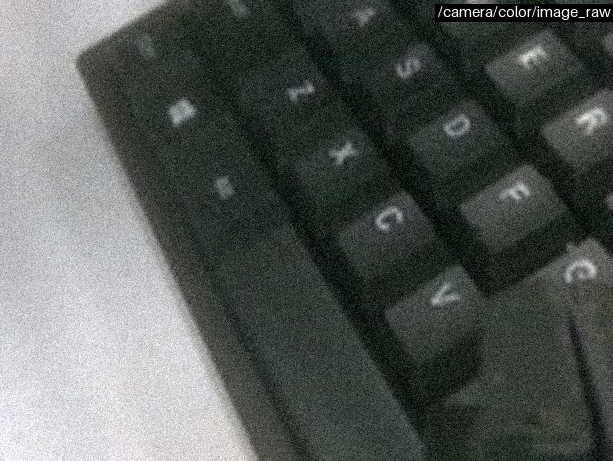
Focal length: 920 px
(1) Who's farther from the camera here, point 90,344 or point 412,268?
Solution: point 90,344
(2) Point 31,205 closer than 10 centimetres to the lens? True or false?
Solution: false
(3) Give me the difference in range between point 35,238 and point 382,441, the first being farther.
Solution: 7.7 centimetres
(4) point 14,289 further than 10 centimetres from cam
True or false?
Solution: true
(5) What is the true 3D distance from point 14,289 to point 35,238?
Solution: 1.3 centimetres
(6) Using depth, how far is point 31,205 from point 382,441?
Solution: 11.5 centimetres
